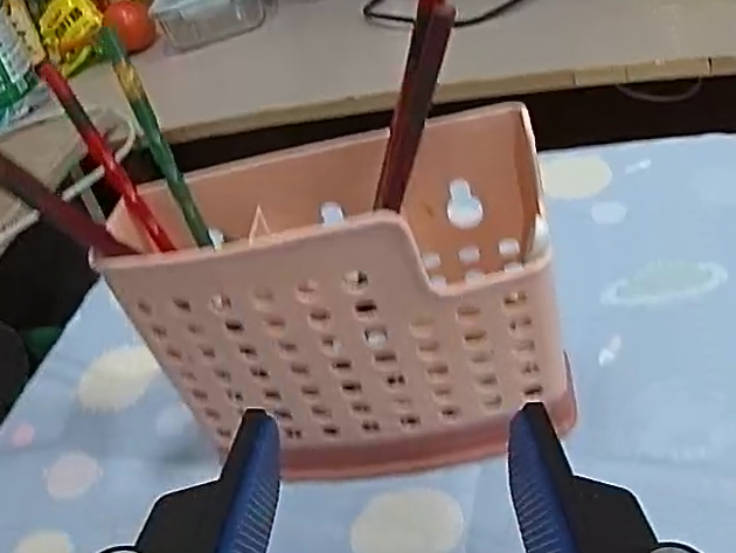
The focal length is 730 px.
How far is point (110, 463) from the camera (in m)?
0.392
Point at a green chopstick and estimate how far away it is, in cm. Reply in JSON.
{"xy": [132, 80], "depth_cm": 31.1}
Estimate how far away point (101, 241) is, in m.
0.282
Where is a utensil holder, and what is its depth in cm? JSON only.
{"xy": [391, 344], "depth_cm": 29.6}
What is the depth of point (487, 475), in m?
0.328
